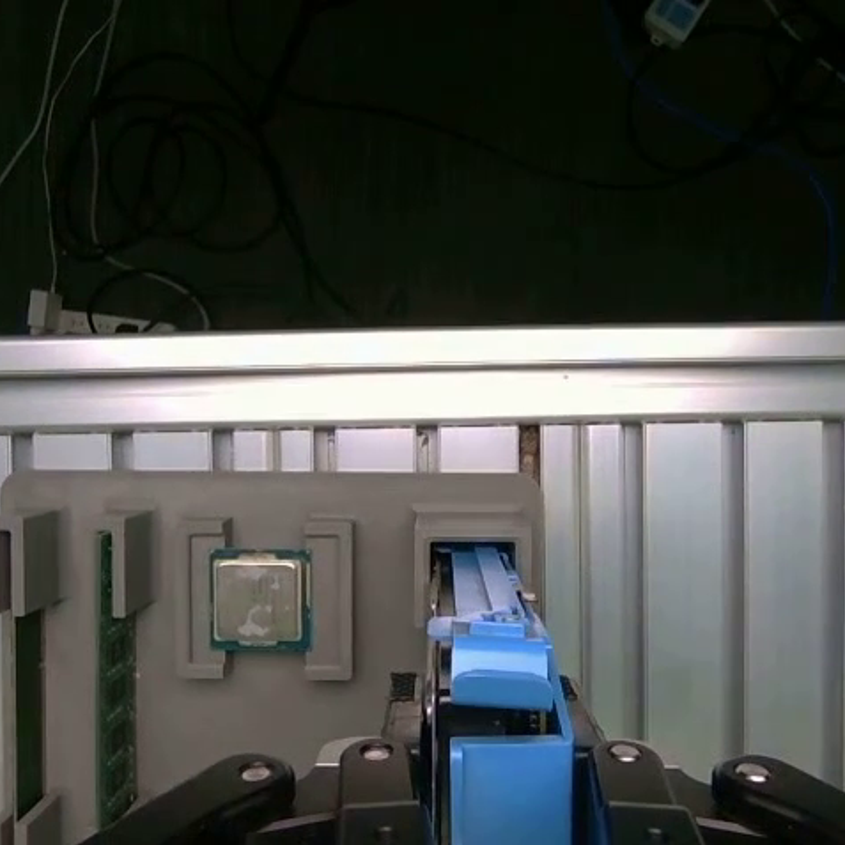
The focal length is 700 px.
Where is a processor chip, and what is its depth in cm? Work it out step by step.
Location: (259, 601)
Edges: (209, 599), (310, 599)
Span in pixels = 310 - 209 = 101 px
Physical span ≈ 3.7 cm
Distance from the camera = focal length · physical span / span in pixels = 700 · 3.7 / 101 = 25.6 cm
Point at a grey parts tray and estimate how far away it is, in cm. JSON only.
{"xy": [372, 505], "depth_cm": 26.7}
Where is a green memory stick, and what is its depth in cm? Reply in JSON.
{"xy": [107, 674], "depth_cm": 24.5}
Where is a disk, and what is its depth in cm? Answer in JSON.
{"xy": [495, 681], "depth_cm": 12.4}
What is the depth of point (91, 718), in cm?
26.8
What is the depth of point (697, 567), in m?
0.276
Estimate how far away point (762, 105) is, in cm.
109.1
